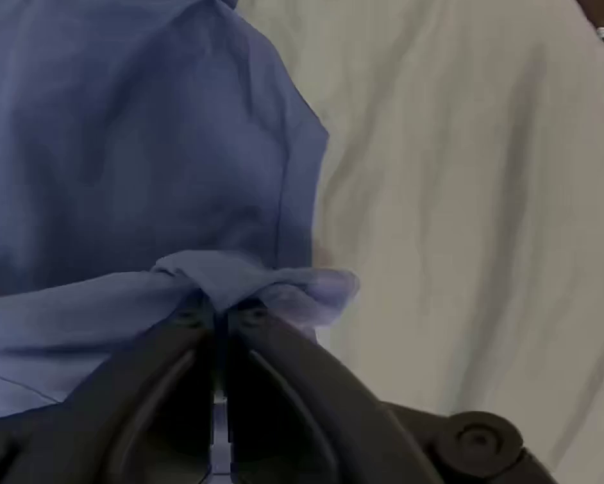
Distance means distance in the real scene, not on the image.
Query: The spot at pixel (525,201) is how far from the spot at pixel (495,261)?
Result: The direct distance between the spot at pixel (495,261) and the spot at pixel (525,201) works out to 4.5cm.
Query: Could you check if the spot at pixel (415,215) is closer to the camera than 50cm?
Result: yes
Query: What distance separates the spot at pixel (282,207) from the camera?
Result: Judging by eye, the spot at pixel (282,207) is 18.3cm from the camera.
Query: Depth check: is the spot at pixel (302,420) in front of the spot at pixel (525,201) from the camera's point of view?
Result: yes
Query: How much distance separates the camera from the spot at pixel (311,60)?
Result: The distance between the lens and the spot at pixel (311,60) is 20.5cm.
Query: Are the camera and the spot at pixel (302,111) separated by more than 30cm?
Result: no
